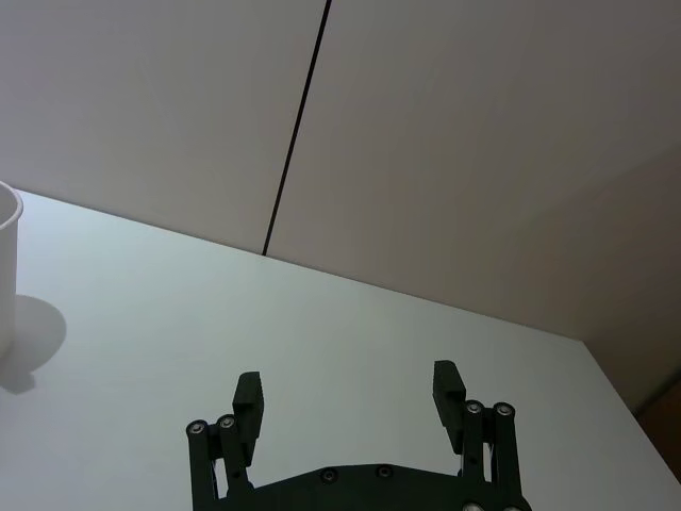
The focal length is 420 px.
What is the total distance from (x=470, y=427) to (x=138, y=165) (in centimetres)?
41.5

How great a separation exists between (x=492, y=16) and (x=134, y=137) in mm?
347

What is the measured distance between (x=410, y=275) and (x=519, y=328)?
15.1 cm

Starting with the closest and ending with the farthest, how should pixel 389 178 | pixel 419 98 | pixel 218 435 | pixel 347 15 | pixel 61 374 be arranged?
pixel 218 435 → pixel 61 374 → pixel 347 15 → pixel 419 98 → pixel 389 178

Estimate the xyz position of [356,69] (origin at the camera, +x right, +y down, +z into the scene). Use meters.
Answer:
(0.017, -0.165, 0.370)

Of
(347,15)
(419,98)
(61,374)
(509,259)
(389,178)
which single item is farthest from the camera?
(509,259)

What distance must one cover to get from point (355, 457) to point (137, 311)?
0.21 m

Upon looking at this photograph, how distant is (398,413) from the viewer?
0.36 meters

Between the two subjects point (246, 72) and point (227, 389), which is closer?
point (227, 389)

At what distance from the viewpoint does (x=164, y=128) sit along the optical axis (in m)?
0.41

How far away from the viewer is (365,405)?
354mm

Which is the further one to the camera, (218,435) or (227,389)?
(227,389)

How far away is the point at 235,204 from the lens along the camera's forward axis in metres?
0.45

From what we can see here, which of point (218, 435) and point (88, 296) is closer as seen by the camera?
point (218, 435)

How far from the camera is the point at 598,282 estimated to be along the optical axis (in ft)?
1.57

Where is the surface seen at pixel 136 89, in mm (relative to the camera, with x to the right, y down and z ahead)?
(-189, -156, 391)

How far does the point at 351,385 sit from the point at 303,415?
2.16 inches

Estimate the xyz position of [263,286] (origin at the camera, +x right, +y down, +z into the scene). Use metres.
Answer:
(-0.076, 0.032, 0.426)

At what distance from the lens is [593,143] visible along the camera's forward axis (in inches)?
15.40

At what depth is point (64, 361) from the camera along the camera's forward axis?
30.1cm

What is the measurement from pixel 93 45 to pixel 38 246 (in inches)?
7.41

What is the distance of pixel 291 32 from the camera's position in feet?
1.17

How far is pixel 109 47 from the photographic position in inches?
14.62
